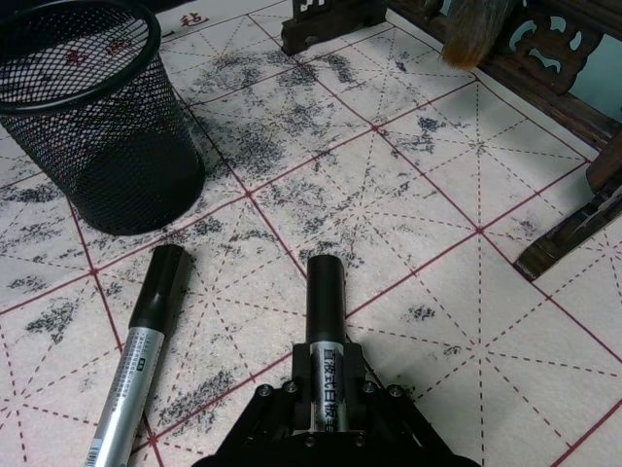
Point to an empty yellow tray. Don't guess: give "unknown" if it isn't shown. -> unknown
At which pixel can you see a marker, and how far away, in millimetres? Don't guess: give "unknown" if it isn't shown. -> (325, 291), 185mm
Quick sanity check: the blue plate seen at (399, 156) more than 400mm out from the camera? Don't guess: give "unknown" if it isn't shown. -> unknown
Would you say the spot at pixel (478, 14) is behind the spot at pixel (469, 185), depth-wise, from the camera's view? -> nope
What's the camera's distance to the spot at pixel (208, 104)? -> around 289mm
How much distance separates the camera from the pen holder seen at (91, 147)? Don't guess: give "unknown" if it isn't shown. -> around 174mm
